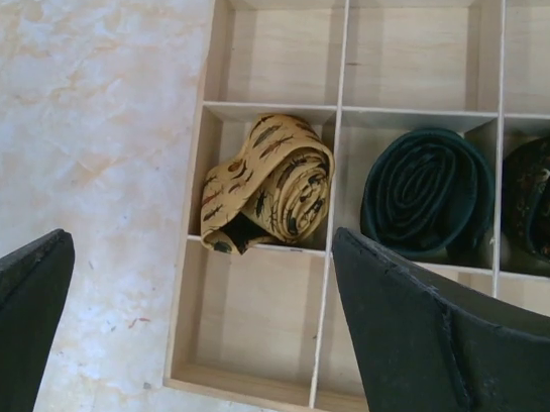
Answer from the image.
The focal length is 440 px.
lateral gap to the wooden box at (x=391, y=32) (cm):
right: 15.7
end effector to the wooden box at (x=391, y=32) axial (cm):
25.5
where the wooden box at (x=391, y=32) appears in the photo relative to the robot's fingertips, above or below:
above
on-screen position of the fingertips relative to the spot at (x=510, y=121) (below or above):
below
